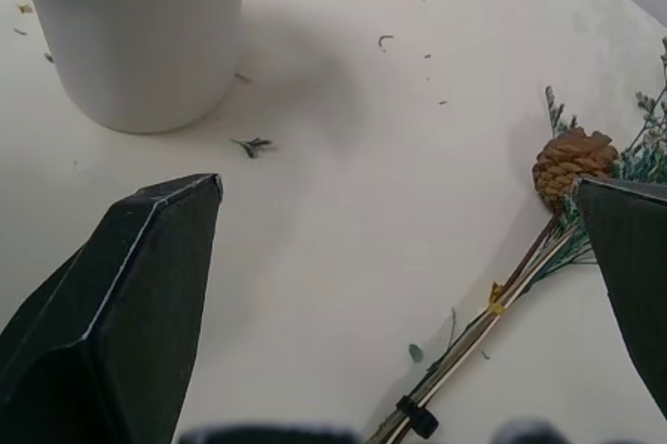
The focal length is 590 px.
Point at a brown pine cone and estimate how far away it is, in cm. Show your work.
Location: (571, 155)
Edge pixels: (536, 189), (607, 136)
Size in the image = √((607 − 536)² + (189 − 136)²) = 89 px
Physical size ≈ 4.3 cm
Depth = focal length × physical size / size in the image = 590 × 4.3 / 89 = 28.5 cm
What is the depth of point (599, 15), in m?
0.389
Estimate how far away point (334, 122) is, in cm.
29.1
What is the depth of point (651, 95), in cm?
35.6
